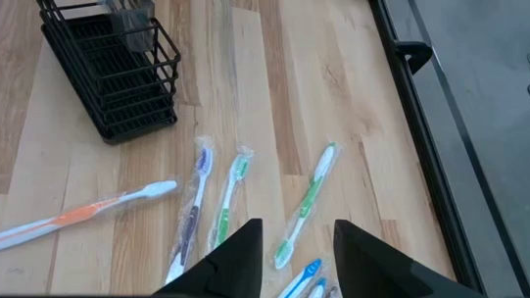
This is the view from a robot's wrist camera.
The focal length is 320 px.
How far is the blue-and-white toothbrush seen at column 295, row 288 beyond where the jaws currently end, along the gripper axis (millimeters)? Approx. 167 millimeters.
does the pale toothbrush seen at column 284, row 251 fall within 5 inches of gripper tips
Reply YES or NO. NO.
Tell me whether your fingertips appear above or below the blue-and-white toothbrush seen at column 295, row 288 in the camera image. Above.
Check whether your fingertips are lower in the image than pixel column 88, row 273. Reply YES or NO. NO.
